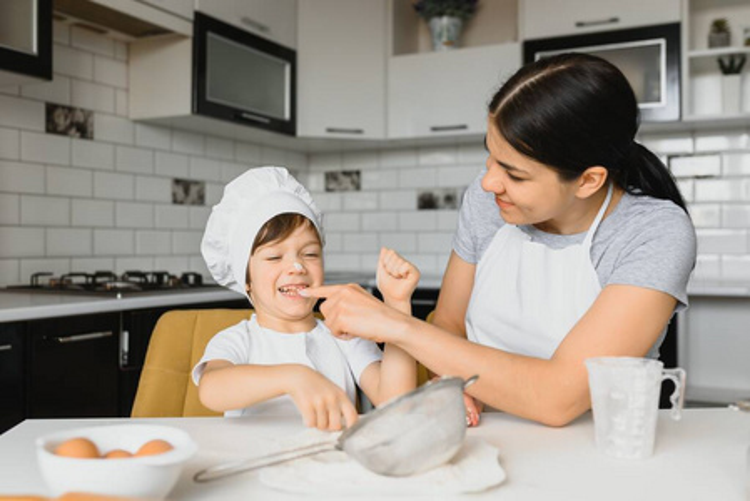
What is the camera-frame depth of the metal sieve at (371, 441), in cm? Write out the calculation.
Edge pixels: (204, 481), (475, 375)
True size across the line of sight ≈ 29.4 cm
Apparent size = √((475 − 204)² + (481 − 375)²) = 291 px
Focal length ≈ 740 px
Distance from the camera = focal length × true size / apparent size = 740 × 29.4 / 291 = 74.8 cm
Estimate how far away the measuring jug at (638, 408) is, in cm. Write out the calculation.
Edge pixels: (634, 357), (634, 459)
True size across the line of sight ≈ 12.3 cm
Apparent size = 459 − 357 = 102 px
Distance from the camera = focal length × true size / apparent size = 740 × 12.3 / 102 = 89.2 cm
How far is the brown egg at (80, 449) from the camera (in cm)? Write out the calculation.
Edge pixels: (54, 450), (99, 450)
True size across the line of sight ≈ 4.1 cm
Apparent size = 99 − 54 = 45 px
Distance from the camera = focal length × true size / apparent size = 740 × 4.1 / 45 = 67.4 cm
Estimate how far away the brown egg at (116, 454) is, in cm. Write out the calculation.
Edge pixels: (104, 455), (132, 455)
True size across the line of sight ≈ 2.6 cm
Apparent size = 132 − 104 = 28 px
Distance from the camera = focal length × true size / apparent size = 740 × 2.6 / 28 = 68.7 cm
